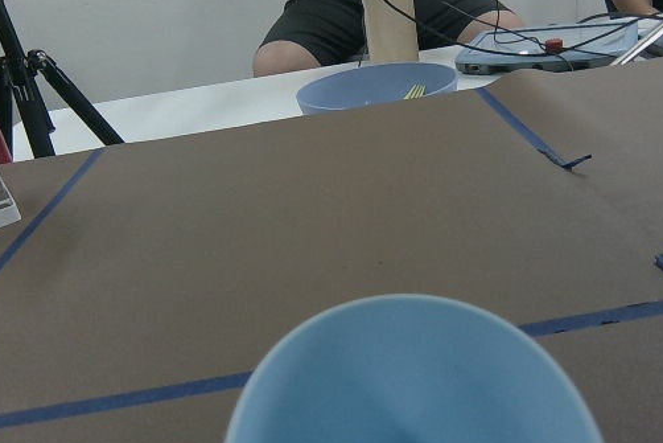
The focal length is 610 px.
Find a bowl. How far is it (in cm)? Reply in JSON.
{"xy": [370, 83], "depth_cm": 82.2}
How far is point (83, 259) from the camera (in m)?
0.417
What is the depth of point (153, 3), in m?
2.368
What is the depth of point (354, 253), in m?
0.375
